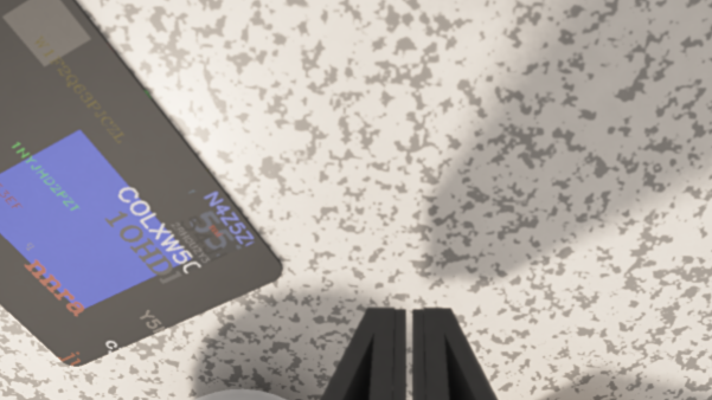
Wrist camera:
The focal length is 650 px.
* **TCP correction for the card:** 0.061 m left, 0.030 m up.
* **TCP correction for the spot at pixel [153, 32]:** 0.040 m left, 0.049 m up.
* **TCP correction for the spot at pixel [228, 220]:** 0.032 m left, 0.015 m up.
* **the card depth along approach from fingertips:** 0.016 m.
